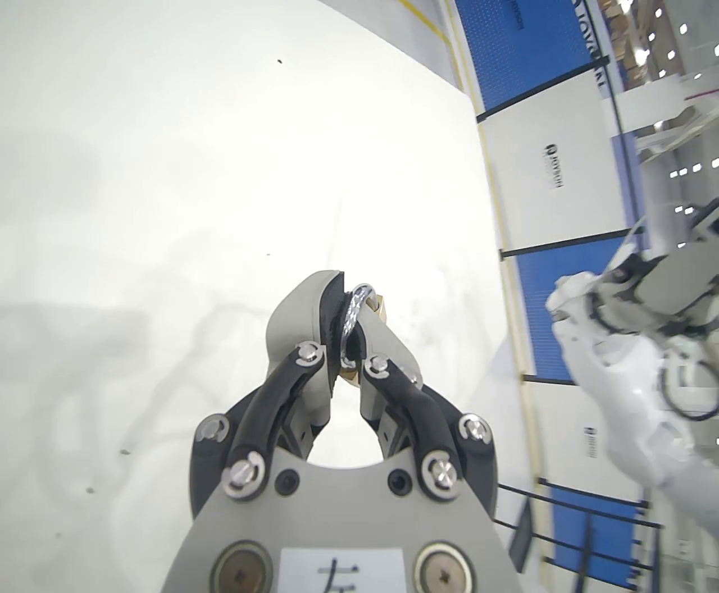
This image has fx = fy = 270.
far object point <444, 141> vs point <472, 208>: point <472, 208>
further back: point <594, 76> or point <181, 418>: point <594, 76>
measured depth of point <388, 103> (inches): 13.7
distance camera to point <640, 196> (inches): 84.9
sensor-to-point <152, 355> distance (inches): 6.0
true distance point <388, 103> to point <640, 196> (inches): 124.5
